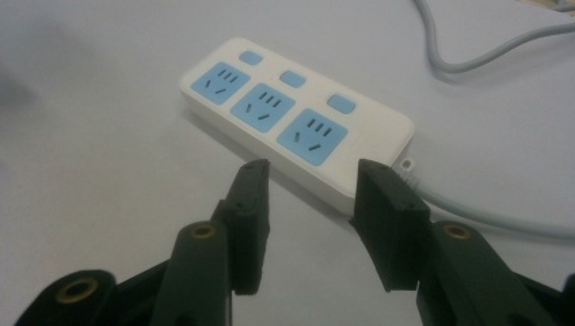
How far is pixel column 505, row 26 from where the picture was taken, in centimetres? 26.9 centimetres
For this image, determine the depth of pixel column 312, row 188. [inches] 7.4 inches
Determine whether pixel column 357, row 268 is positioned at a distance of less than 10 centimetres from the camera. no
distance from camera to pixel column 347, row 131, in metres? 0.187 metres
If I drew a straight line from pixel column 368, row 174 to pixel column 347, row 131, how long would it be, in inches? 4.0 inches
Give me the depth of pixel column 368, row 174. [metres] 0.090 metres
